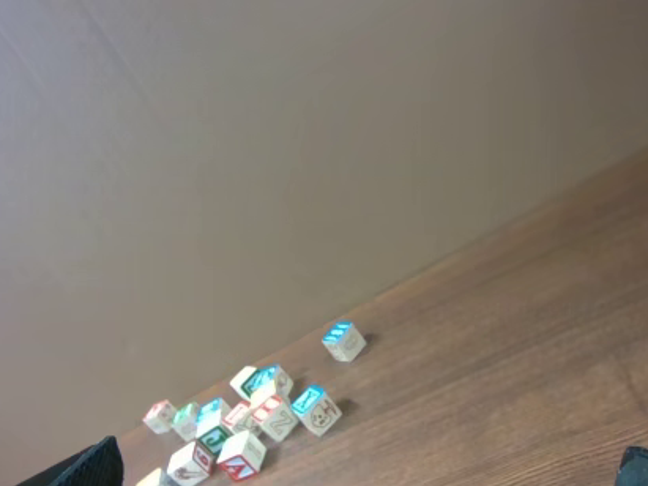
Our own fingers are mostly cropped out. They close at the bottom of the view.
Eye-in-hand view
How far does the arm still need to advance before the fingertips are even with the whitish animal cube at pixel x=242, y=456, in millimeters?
285
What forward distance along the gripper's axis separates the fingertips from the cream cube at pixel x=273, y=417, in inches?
13
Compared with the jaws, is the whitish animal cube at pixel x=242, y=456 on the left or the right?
left
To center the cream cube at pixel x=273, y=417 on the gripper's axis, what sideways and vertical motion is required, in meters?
left by 0.09 / down by 0.25
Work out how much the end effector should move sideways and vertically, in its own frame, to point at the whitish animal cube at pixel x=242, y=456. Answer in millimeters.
left by 117 / down by 265
